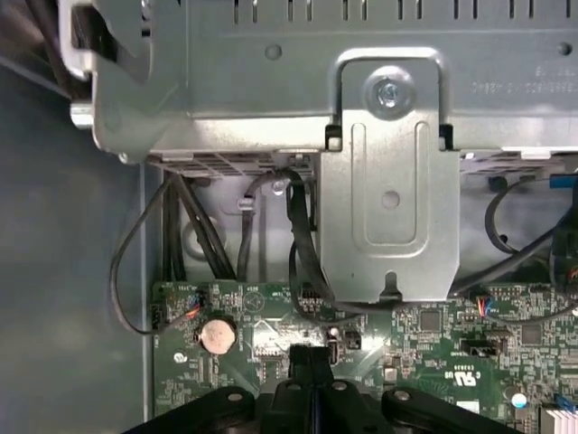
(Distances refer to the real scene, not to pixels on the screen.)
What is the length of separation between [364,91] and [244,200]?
11.3 centimetres

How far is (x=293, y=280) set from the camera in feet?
0.686

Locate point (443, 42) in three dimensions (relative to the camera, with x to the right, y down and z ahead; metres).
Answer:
(0.054, -0.062, 0.123)

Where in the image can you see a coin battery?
(218, 335)

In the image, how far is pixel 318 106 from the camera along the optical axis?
12.5 cm

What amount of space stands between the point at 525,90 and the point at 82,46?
134 mm

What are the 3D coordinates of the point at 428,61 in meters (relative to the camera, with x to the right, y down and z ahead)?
(0.049, -0.055, 0.123)

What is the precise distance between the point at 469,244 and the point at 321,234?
135 millimetres

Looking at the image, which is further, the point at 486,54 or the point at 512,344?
the point at 512,344

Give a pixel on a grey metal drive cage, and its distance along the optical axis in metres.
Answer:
[388, 181], 0.124 metres

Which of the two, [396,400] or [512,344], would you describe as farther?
[512,344]

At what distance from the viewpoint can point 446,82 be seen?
0.124m

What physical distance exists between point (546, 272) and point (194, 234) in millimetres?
213

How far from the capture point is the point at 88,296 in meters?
0.150

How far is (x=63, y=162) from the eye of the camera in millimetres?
134

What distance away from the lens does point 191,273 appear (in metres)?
0.227

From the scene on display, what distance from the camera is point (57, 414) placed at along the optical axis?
129 millimetres

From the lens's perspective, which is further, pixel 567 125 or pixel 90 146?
pixel 90 146

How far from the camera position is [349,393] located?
106 millimetres
